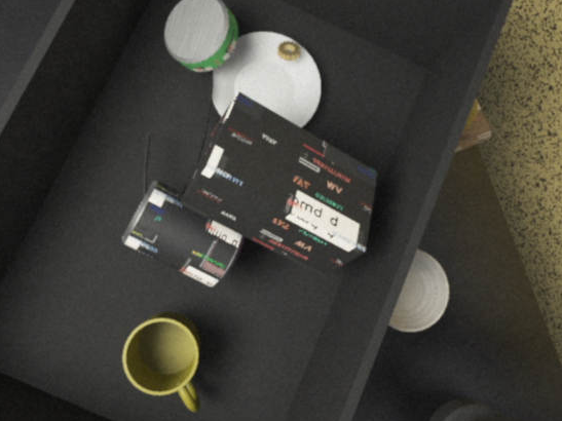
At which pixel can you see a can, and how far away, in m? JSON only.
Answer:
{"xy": [182, 236], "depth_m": 0.455}

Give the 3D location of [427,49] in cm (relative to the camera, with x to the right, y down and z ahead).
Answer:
(18.9, -20.8, 62.4)

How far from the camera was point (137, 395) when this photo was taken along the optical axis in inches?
21.52

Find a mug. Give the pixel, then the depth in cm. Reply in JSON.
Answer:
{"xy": [163, 356], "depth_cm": 55.4}

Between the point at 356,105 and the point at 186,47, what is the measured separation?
23.7 cm

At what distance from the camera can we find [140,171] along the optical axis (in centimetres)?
58.3

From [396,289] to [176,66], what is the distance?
15.57 inches

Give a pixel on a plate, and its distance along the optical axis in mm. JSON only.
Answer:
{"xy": [268, 78], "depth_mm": 622}

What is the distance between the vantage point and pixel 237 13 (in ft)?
2.075

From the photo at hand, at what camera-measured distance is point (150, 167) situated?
0.586m

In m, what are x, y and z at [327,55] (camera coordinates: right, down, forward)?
(0.062, -0.210, 0.644)

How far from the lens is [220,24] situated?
53.0cm

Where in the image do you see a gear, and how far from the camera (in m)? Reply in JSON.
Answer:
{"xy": [289, 54], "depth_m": 0.598}

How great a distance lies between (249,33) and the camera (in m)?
0.631

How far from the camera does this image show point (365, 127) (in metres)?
0.638

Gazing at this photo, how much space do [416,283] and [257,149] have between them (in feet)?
1.046

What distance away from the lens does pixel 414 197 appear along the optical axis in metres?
0.487
